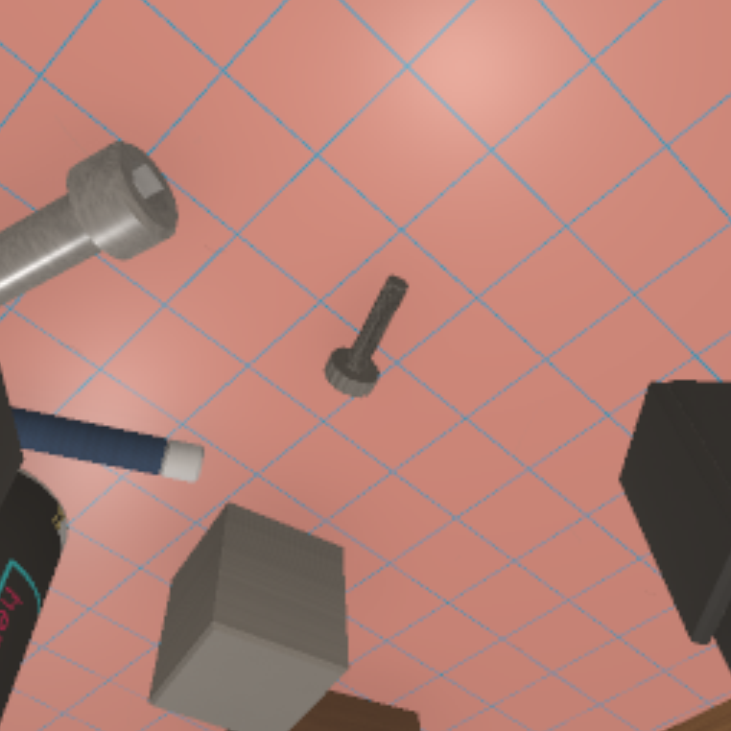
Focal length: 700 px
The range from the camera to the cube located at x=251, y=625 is 0.206 metres.
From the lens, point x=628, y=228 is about 0.181 metres away.
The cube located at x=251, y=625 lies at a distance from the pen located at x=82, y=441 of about 0.068 metres.
